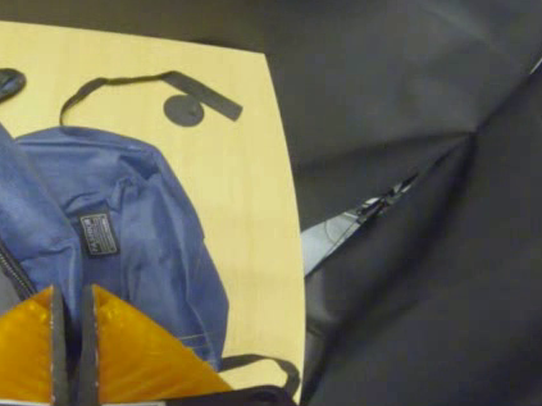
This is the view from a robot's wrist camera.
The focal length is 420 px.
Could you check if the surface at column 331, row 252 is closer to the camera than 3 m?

Yes.

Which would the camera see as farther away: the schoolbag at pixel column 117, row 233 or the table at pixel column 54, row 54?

table

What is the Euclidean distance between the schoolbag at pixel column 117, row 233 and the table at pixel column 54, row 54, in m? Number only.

0.342

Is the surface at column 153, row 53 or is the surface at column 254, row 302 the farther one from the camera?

surface at column 153, row 53

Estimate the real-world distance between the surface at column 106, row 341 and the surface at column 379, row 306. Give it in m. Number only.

0.902

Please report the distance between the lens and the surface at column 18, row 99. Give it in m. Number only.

0.453

